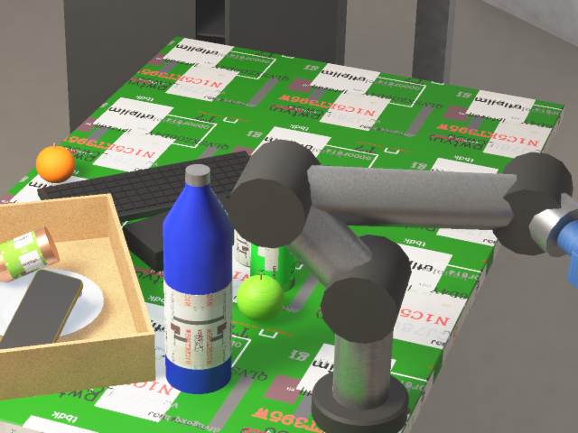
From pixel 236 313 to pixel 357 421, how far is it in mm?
330

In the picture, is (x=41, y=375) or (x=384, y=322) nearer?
(x=384, y=322)

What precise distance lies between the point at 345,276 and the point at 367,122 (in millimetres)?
912

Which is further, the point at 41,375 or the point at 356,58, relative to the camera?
the point at 356,58

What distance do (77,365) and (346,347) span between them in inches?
14.17

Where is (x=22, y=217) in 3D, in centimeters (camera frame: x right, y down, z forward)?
(-39.7, 0.2, 233.6)

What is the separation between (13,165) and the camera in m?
4.50

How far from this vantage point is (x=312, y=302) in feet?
7.39

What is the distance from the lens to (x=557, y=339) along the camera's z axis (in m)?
3.81

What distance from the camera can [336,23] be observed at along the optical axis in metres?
3.22

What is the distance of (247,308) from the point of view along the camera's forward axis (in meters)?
2.18

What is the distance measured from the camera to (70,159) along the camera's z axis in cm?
251.6

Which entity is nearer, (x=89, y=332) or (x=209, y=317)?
(x=209, y=317)

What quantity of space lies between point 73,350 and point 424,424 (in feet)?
5.31

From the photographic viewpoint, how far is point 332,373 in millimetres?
2045

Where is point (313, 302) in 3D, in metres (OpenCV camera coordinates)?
(0.036, 0.124, 2.253)

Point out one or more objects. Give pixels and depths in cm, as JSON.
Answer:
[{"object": "phone", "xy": [42, 310], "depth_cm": 213.1}]

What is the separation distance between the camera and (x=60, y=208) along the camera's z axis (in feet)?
7.69
